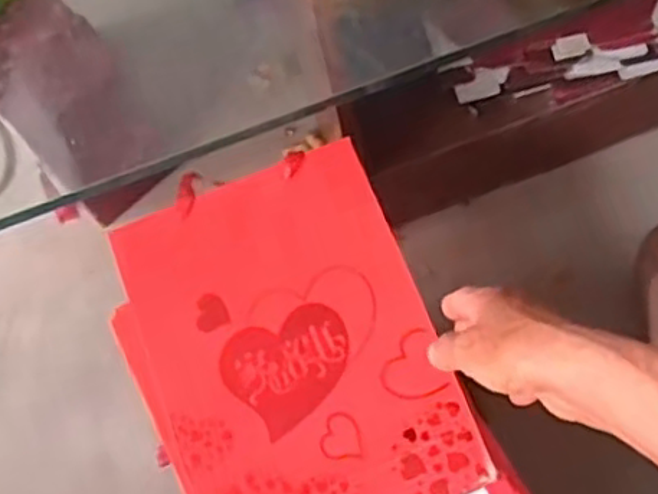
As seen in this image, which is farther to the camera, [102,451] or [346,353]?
[102,451]

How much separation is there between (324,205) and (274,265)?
56 millimetres

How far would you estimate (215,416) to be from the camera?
1.865 ft

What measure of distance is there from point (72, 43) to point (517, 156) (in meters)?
0.46

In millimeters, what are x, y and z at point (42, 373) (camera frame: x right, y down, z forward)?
(-294, 130, 893)

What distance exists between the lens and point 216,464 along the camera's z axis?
1.830ft

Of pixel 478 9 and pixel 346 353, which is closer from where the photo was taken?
pixel 478 9

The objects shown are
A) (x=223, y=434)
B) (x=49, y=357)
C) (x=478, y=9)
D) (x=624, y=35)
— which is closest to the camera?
(x=478, y=9)

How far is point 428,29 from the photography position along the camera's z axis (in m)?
0.51

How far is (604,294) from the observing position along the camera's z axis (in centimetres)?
80.8

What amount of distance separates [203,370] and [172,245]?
9.2cm

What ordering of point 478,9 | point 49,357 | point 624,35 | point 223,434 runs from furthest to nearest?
point 49,357 → point 624,35 → point 223,434 → point 478,9

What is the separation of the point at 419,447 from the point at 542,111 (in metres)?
0.40

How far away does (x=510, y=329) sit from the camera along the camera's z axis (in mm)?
429

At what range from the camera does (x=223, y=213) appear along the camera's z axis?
61.1 cm

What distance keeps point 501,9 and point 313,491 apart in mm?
321

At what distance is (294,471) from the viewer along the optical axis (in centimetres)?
55.5

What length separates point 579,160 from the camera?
85.4 centimetres

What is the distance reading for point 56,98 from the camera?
864 mm

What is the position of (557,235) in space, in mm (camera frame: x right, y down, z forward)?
(226, -12, 823)

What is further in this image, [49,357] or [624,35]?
[49,357]

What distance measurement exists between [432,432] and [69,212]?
0.56 m

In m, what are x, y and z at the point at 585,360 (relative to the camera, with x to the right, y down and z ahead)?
(0.120, 0.053, 0.391)
